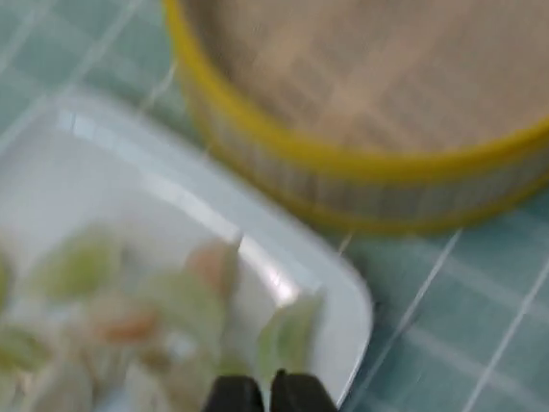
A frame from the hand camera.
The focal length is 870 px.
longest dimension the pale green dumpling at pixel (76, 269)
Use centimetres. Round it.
5 centimetres, roughly.

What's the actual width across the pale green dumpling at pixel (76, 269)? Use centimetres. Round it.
Just about 3 centimetres.

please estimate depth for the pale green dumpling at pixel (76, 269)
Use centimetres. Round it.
Approximately 46 centimetres.

